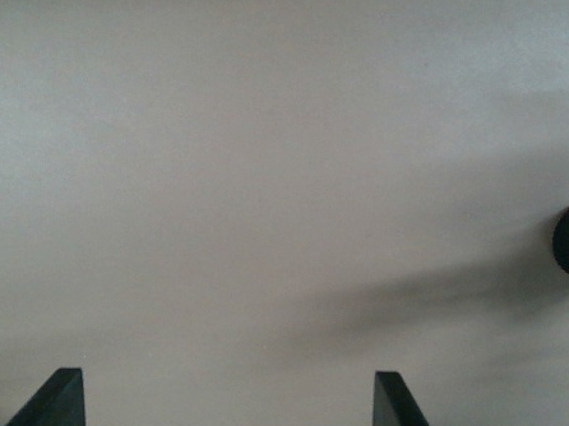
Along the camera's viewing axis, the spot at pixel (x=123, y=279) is 562 mm out.
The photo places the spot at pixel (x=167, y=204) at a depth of 553 mm.
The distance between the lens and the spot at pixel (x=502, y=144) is 567 mm.
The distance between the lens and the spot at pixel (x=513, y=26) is 549 mm.
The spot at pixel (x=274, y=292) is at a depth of 575 mm.
